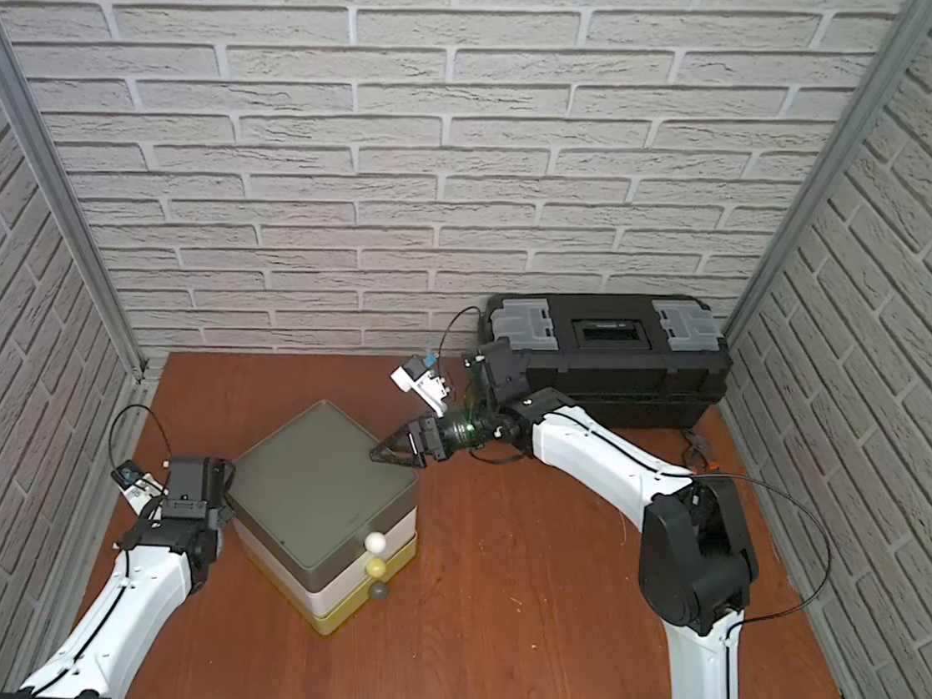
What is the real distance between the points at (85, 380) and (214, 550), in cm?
59.7
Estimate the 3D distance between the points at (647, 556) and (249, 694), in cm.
57.0
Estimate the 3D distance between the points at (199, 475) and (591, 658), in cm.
60.7
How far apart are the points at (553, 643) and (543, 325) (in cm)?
52.0
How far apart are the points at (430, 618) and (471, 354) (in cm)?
40.4
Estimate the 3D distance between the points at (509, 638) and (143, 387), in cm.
84.9
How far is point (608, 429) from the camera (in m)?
0.658
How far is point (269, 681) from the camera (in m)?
0.848
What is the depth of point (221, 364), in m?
1.244
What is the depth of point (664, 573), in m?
0.551
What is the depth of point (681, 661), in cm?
61.2
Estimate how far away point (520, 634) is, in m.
0.888
